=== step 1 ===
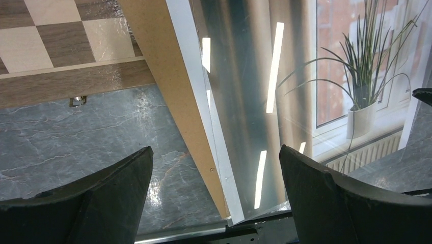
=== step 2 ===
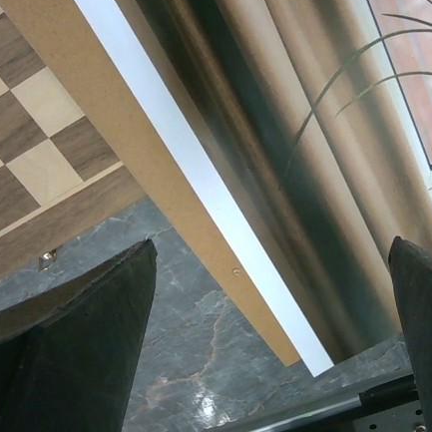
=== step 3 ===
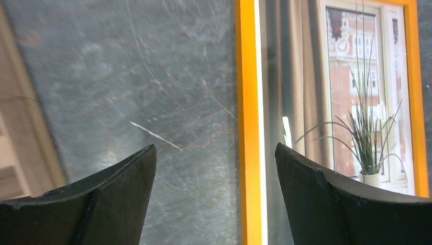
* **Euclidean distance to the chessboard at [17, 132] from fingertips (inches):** 7.6
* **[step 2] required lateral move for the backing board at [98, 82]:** left
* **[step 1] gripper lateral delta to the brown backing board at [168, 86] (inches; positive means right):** -1.7
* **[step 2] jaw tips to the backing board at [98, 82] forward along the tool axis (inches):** 4.2
